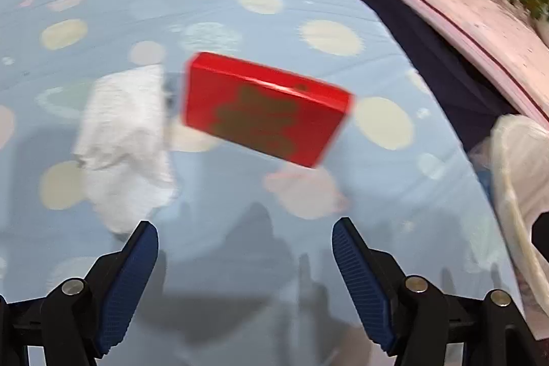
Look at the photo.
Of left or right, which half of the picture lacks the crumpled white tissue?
Right

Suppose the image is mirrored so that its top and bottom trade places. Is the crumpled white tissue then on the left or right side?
Left

